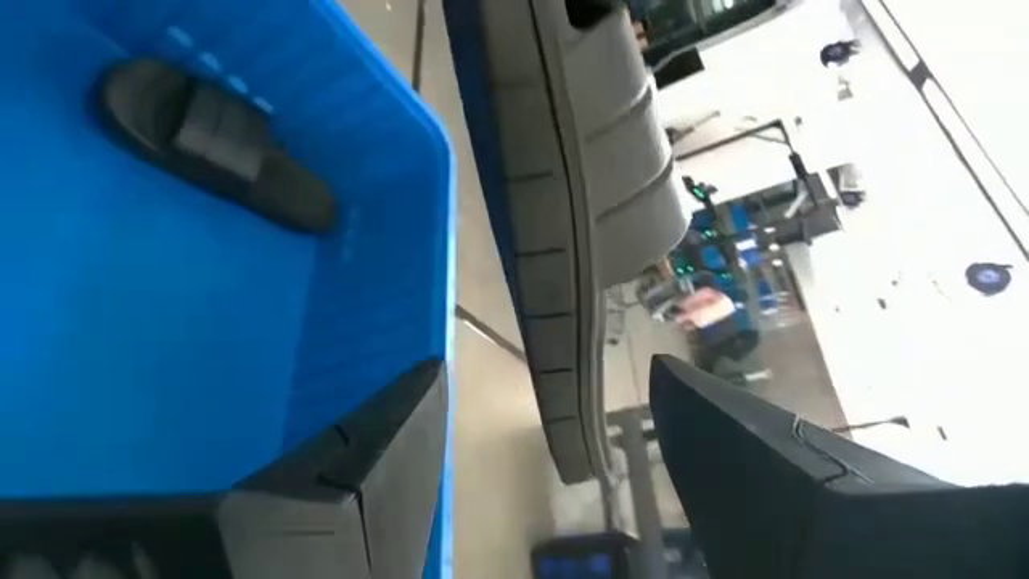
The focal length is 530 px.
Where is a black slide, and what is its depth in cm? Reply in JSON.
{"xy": [190, 127], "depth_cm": 48.3}
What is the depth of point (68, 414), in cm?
38.7
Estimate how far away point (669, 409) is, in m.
0.097
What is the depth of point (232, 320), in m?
0.531
